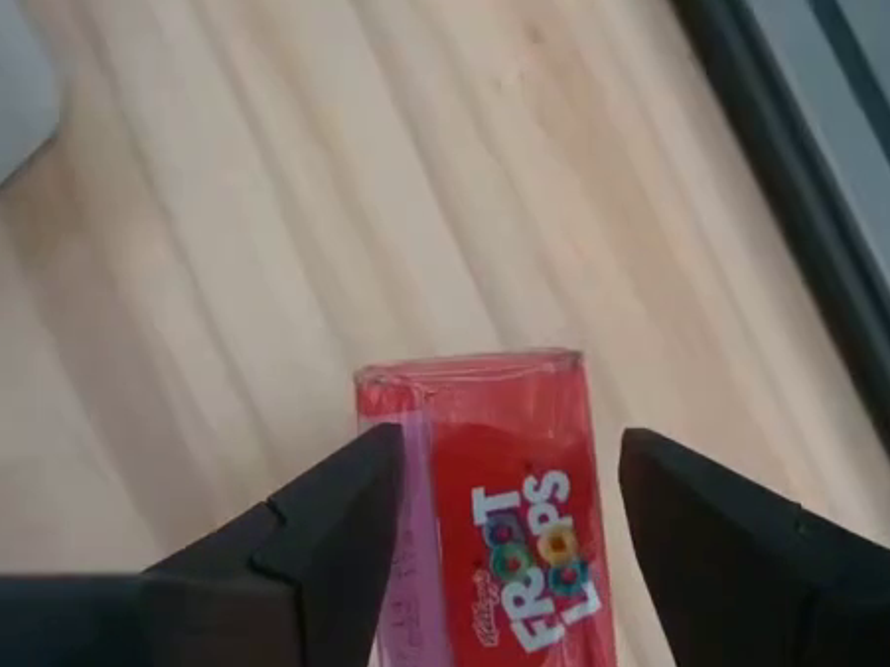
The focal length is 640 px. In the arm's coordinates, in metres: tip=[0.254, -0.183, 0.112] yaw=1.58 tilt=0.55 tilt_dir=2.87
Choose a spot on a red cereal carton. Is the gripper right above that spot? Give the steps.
Red cereal carton: at (498, 622)
Spot straight below the gripper: (523, 449)
Gap right in the picture ≈ -0.005 m
Gap up in the picture ≈ -0.029 m
Picture right, in the arm's axes = (cos(yaw), sin(yaw)) = (cos(1.58), sin(1.58)) = (-0.009, 1.000)
Picture up, in the arm's axes = (-sin(yaw), cos(yaw)) = (-1.000, -0.009)
Move = gap right × picture right + gap up × picture up = -0.005 × (-0.009, 1.000) + (-0.029) × (-1.000, -0.009) = (0.029, -0.005) m
Goal = tip + move = (0.254, -0.183) + (0.029, -0.005) = (0.283, -0.188) m
Length of the move = √(0.029² + (-0.005)²) = 0.029 m
Lined up (within 0.02 m)? 0.029 ≥ 0.02, so no
